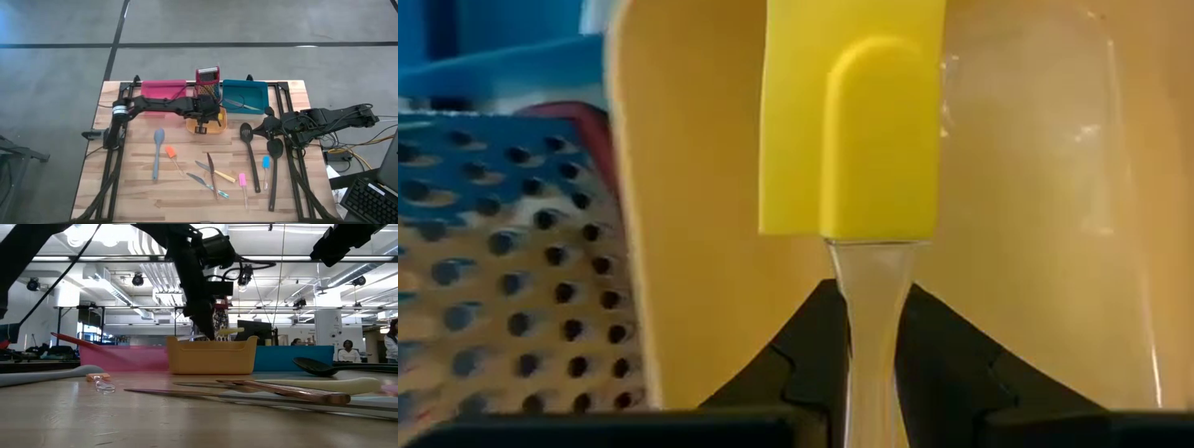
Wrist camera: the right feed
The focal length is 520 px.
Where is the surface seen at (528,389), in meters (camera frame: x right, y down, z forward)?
(-0.080, 0.050, 0.162)

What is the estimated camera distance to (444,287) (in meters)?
0.151

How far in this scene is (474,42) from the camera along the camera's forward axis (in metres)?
0.265

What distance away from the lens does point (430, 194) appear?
157mm

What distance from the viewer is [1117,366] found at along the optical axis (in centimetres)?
16.0

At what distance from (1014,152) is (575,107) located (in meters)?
0.166

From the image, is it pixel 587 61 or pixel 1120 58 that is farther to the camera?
pixel 587 61

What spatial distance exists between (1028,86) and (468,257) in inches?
7.08

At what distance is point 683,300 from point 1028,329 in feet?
0.367

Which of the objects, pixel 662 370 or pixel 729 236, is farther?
pixel 729 236

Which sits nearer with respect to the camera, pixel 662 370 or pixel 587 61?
pixel 662 370

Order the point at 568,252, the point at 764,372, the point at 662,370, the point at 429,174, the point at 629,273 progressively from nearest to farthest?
the point at 764,372 < the point at 662,370 < the point at 429,174 < the point at 568,252 < the point at 629,273

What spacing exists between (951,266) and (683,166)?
0.314 feet

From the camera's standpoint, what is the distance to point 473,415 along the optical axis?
0.146m

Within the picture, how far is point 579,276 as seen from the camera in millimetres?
189

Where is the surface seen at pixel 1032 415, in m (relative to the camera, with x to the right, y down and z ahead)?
(0.026, 0.021, 0.056)

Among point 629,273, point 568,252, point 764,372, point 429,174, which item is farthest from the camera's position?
point 629,273

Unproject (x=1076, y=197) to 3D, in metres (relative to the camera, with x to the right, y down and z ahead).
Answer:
(0.090, -0.008, 0.161)

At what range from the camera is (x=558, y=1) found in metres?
0.242

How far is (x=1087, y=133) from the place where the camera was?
0.158 metres

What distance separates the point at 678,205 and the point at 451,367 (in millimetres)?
75

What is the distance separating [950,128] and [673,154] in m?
0.092

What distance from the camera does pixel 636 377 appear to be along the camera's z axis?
0.199 meters
